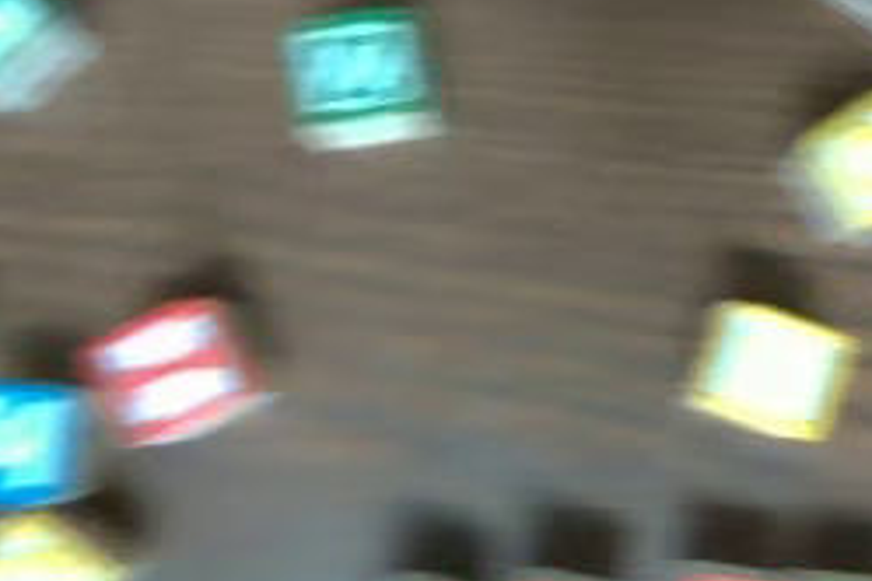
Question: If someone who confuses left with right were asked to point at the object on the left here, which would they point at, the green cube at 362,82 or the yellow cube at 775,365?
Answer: the yellow cube

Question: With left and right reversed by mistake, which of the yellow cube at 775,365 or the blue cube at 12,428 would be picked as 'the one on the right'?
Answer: the blue cube

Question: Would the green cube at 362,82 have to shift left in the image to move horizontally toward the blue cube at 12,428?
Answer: yes

